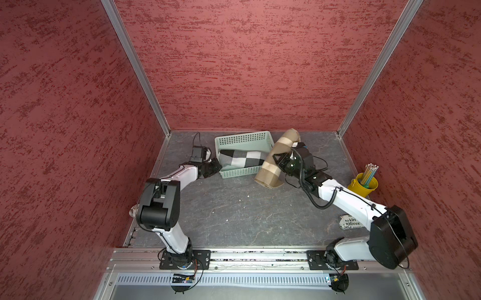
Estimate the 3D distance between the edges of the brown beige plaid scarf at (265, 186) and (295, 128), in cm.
32.1
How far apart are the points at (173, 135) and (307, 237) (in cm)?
98.7
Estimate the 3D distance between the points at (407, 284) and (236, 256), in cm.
67.9
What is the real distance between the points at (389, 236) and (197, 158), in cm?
66.3
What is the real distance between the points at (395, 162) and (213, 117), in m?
0.982
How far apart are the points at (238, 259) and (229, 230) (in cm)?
12.4
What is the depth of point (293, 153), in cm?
65.4
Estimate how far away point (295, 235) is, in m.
0.825
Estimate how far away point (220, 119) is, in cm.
117.5
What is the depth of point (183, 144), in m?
1.163
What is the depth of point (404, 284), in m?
0.710
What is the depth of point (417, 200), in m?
0.711
